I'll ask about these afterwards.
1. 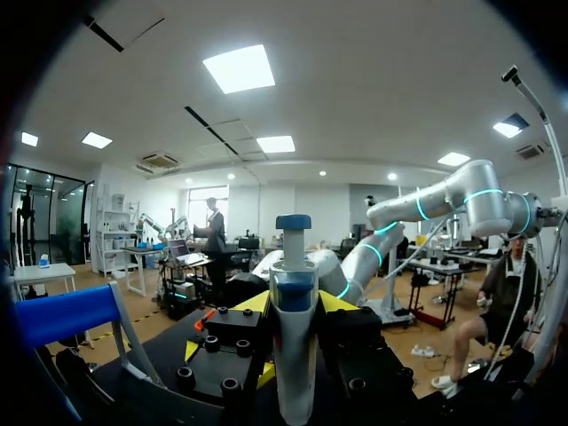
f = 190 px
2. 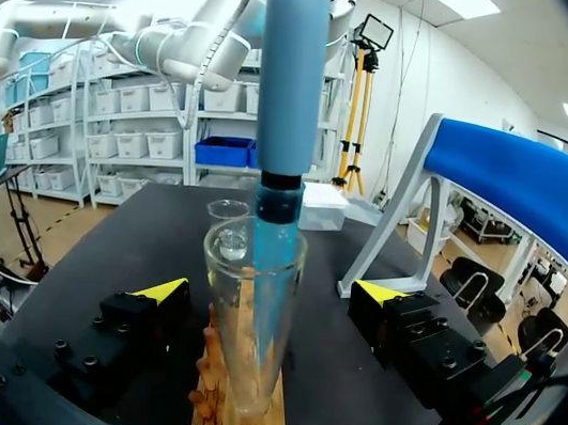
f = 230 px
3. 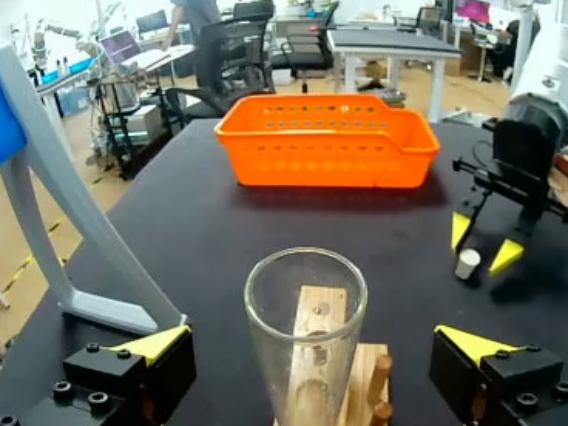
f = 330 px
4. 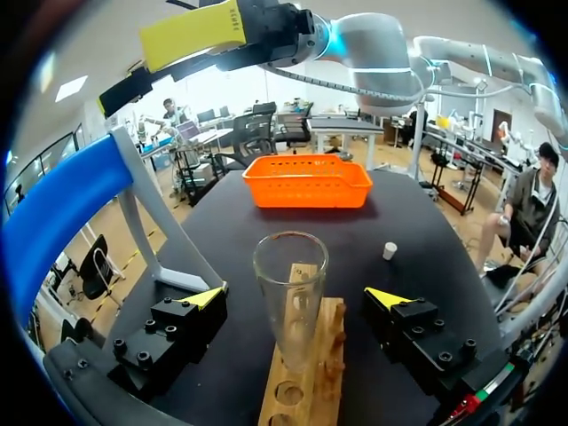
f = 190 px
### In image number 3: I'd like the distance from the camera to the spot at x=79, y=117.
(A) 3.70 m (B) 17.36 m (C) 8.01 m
A

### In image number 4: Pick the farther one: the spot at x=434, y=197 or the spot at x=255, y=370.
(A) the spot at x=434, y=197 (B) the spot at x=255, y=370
A

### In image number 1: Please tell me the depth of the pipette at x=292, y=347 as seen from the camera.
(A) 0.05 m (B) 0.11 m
B

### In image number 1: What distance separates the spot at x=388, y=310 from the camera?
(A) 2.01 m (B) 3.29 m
A

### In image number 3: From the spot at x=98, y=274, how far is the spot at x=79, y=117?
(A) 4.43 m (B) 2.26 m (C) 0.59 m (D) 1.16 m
A

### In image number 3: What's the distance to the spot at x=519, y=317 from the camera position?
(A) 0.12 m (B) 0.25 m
B

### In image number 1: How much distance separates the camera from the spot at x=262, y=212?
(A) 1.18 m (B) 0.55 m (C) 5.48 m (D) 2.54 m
C

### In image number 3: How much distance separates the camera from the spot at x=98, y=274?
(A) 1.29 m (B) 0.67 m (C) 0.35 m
C

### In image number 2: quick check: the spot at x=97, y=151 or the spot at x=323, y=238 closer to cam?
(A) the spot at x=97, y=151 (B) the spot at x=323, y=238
B

